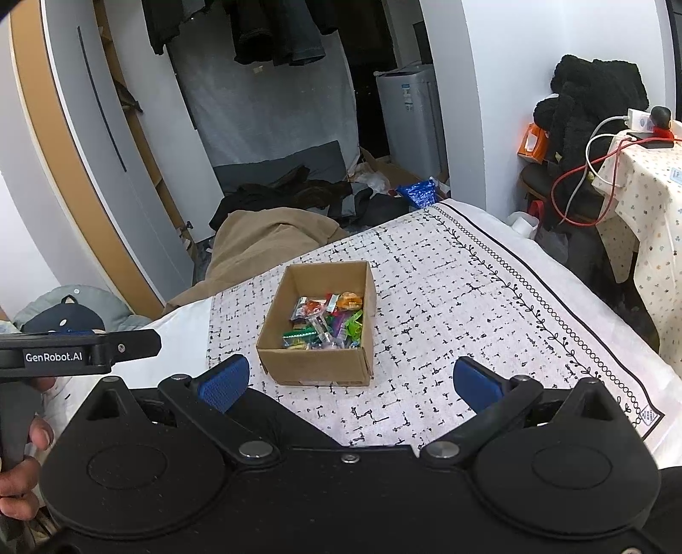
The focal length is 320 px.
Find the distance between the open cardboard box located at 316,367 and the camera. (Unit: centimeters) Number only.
44.1

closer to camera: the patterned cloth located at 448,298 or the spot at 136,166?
patterned cloth located at 448,298

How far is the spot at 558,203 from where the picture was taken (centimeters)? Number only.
82.2

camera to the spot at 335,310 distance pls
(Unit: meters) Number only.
0.562

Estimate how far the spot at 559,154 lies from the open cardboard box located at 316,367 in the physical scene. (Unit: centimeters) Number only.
101.1

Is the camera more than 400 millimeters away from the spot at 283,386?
Yes.

